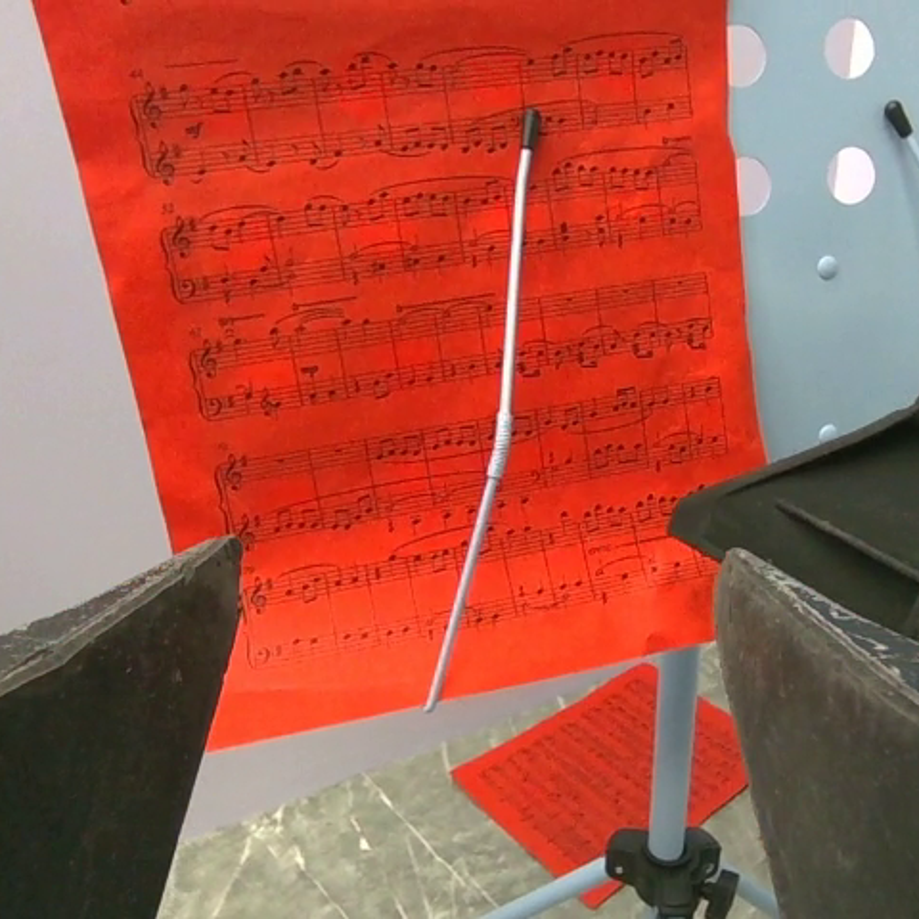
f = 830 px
In 3D, how far are the fingertips from the sheet seen at (293, 133)? A rough figure will do.
16 cm, roughly.

